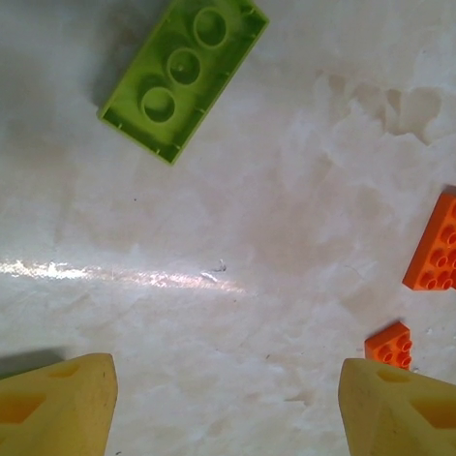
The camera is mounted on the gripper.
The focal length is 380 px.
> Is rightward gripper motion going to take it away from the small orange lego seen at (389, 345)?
no
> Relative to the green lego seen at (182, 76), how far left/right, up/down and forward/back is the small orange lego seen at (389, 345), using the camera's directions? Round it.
right 5 in, then down 5 in, then forward 5 in
